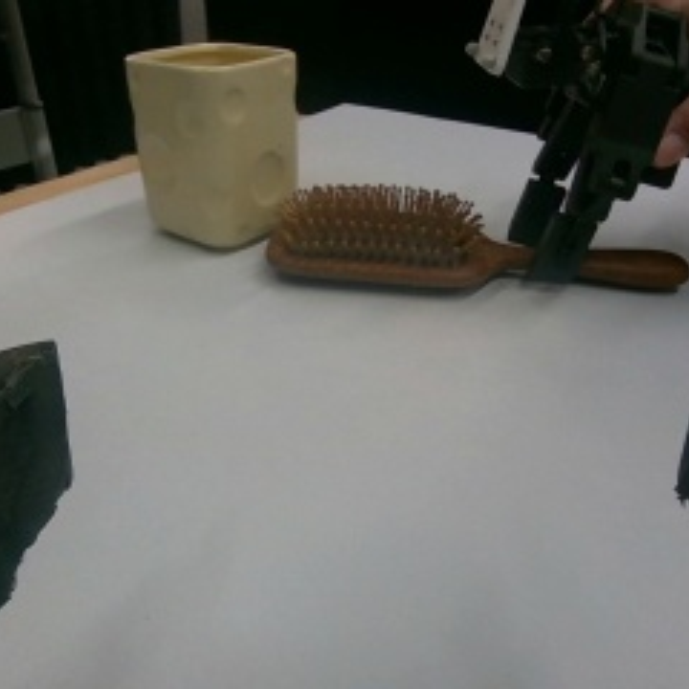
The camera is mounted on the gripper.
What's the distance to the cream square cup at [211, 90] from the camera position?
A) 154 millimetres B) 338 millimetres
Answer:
B
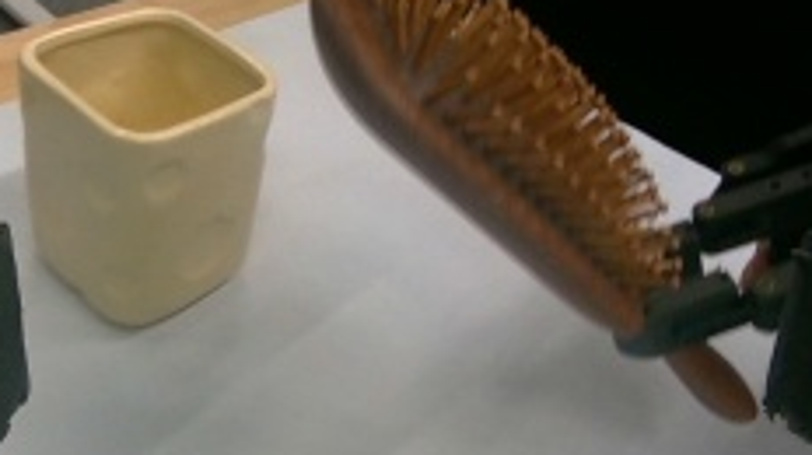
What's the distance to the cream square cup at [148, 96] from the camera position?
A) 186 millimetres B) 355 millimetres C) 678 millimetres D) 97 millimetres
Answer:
B
